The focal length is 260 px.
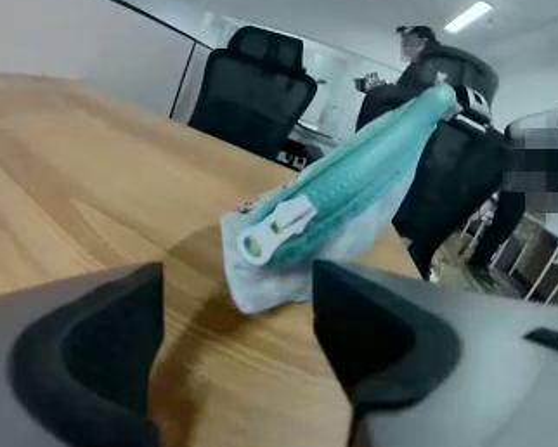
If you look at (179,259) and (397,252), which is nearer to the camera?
(179,259)

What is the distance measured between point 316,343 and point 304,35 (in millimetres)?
5102

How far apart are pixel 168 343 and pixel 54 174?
0.178 meters

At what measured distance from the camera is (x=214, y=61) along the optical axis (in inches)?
38.53

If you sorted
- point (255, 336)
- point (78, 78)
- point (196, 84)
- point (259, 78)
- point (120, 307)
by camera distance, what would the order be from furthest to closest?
point (196, 84) → point (259, 78) → point (78, 78) → point (255, 336) → point (120, 307)

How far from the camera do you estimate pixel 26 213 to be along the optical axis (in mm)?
132

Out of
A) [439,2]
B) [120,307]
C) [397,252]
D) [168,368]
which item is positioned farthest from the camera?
[439,2]

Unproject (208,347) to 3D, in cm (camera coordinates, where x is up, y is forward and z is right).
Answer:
(-6.6, 13.5, -3.4)

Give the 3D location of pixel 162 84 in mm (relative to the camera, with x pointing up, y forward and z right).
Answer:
(532, 848, -460)

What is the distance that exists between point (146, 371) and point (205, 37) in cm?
553.1

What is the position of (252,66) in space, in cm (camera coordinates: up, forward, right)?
(67.5, 98.5, -10.4)

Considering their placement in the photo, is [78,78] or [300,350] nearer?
[300,350]

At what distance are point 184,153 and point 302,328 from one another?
11.38 inches

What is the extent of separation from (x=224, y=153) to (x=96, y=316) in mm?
402

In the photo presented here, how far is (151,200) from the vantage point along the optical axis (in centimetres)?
22.0

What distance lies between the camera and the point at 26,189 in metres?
0.146

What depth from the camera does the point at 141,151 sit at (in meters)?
0.295

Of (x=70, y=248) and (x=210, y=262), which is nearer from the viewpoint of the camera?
(x=70, y=248)

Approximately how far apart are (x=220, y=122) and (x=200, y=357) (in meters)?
1.064

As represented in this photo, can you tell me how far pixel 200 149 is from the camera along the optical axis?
1.291ft

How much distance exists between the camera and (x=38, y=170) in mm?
169

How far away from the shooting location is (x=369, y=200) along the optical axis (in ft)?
0.372

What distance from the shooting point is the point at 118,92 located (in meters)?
0.657
